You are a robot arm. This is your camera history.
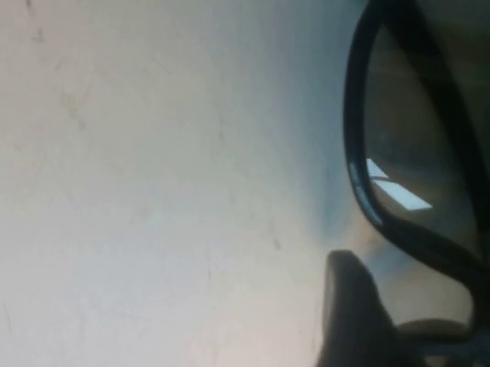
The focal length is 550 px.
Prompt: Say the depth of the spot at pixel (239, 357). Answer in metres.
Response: About 0.152 m.

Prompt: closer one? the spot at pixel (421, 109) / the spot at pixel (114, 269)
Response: It looks like the spot at pixel (421, 109) is nearer.

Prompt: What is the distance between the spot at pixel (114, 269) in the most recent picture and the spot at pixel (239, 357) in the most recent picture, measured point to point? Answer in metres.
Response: Best guess: 0.042 m.

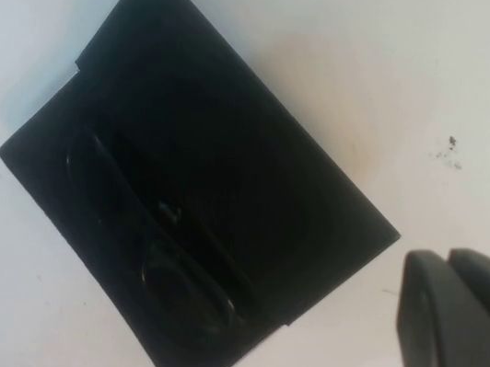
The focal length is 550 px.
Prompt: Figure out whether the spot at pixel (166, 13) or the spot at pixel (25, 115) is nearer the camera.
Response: Closer: the spot at pixel (166, 13)

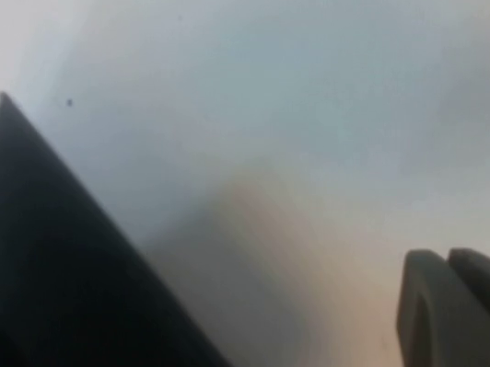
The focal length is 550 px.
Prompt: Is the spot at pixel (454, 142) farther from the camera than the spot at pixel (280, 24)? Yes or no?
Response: no

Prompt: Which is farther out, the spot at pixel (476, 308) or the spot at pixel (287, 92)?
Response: The spot at pixel (287, 92) is the more distant one.

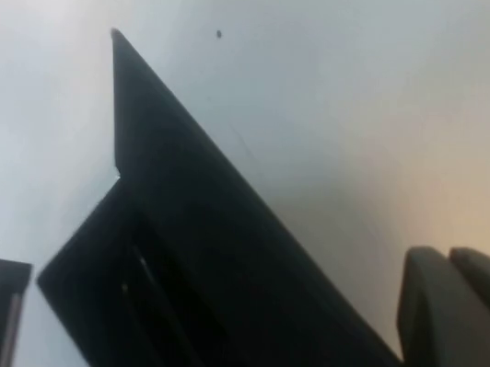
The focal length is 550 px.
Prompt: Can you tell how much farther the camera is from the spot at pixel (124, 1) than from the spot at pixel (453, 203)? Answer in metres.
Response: 0.076 m behind.

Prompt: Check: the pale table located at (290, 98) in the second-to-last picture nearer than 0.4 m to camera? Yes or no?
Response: yes

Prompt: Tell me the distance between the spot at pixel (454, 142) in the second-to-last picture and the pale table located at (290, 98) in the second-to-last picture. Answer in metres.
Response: Just about 0.054 m.

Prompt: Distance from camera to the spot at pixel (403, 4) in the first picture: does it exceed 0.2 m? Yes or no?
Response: no

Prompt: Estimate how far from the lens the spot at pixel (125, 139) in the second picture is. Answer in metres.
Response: Somewhere near 0.280 m.

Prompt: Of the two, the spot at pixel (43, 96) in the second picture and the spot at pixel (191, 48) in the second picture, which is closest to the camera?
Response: the spot at pixel (191, 48) in the second picture

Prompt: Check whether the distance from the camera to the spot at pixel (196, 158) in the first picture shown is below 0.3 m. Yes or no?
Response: yes

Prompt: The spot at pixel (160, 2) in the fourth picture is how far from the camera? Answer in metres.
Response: Maybe 0.256 m.

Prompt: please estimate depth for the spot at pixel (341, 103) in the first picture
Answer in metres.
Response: Close to 0.126 m.

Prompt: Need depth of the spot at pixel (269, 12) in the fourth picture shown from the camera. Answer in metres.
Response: Looks like 0.228 m.

